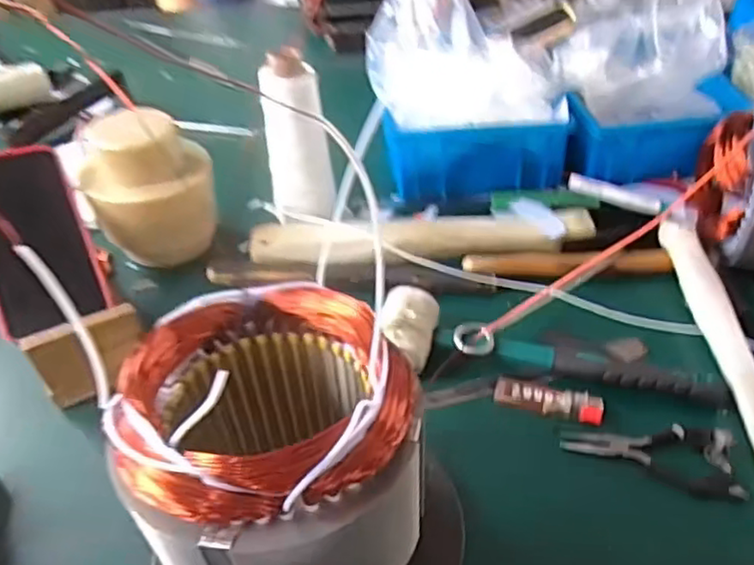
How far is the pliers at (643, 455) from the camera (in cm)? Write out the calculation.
Opposite edges: (558, 445), (731, 465)
Actual size across the line of sight ≈ 13.2 cm
Apparent size = √((731 − 558)² + (465 − 445)²) = 174 px
Focal length ≈ 670 px
Distance from the camera = focal length × actual size ÷ apparent size = 670 × 13.2 ÷ 174 = 50.8 cm
